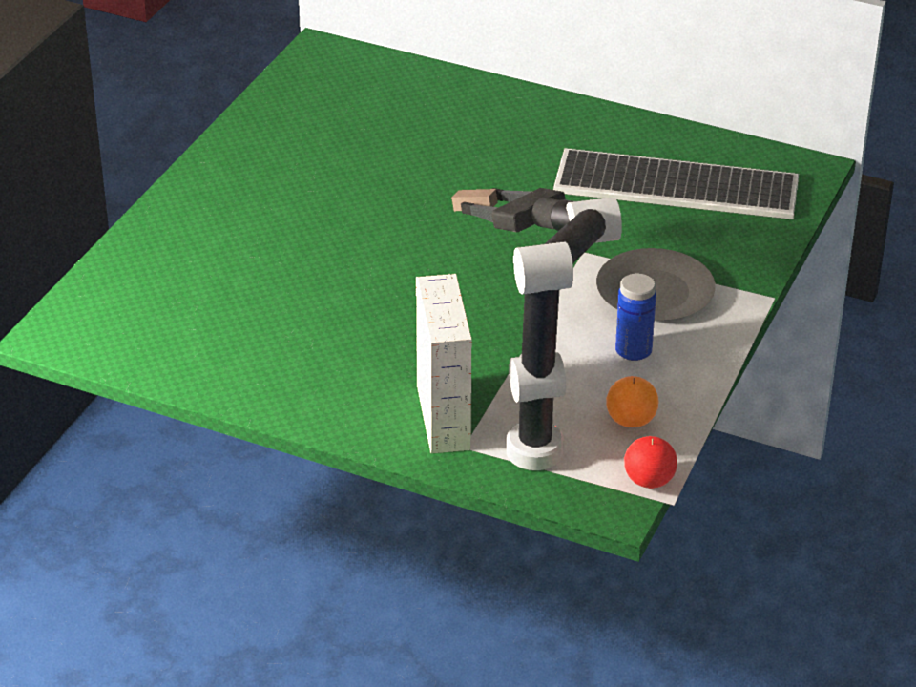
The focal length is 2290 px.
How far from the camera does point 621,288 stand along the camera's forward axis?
3.708 m

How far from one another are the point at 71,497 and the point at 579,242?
5.153 ft

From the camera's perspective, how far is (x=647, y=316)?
12.207 feet

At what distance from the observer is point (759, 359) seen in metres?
4.616

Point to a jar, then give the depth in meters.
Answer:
[635, 317], 3.716 meters

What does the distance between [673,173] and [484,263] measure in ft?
1.417

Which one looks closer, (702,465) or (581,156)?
(581,156)

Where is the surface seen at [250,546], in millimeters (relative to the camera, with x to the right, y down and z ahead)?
(-408, 399, 4497)

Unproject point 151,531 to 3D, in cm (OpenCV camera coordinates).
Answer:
(-60.7, 37.3, 452.7)

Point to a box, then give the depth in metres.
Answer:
[444,363], 3.486 metres

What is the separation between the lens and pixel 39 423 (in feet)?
15.242

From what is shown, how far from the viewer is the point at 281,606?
436.8 centimetres

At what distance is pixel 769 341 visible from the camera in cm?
457.9

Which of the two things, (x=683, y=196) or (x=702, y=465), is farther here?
(x=702, y=465)

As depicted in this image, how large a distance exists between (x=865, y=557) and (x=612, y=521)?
1.159 meters

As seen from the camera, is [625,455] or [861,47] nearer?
[625,455]

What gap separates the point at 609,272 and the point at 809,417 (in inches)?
34.70

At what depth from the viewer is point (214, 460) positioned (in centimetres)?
469.4

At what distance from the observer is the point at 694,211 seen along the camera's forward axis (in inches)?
162.00
